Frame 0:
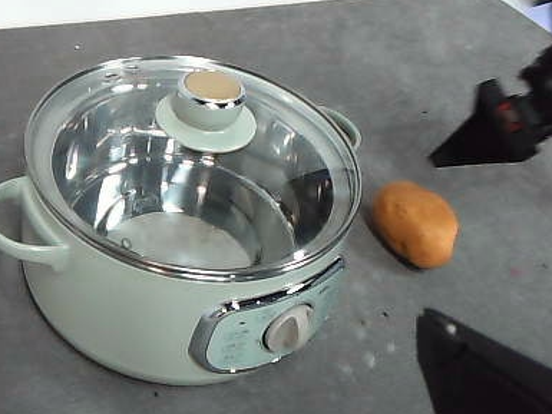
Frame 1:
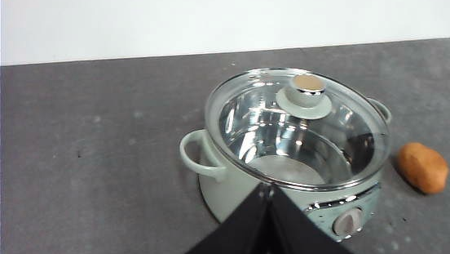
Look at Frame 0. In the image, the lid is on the left.
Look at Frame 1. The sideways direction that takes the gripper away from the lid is left.
